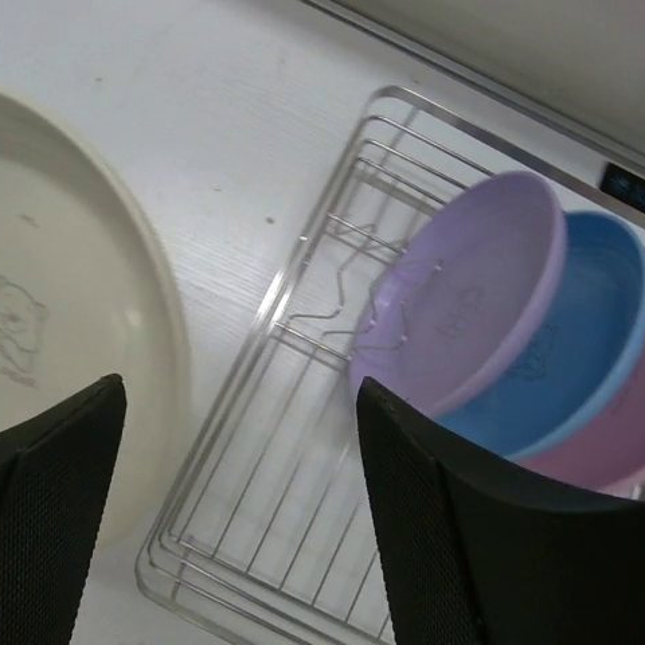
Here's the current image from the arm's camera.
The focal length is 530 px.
How far is the purple plate at 464,301 from where the picture was taken? Measure in millimeters. A rough figure will do.

370 mm

Which of the cream-white plate at 10,281 and the dish rack at 260,551 has the smaller distance to the fingertips?

The cream-white plate

how far is the purple plate at 464,301 off the gripper centerline, left or right? Measure in millimeters. A rough figure will do.

147 mm right

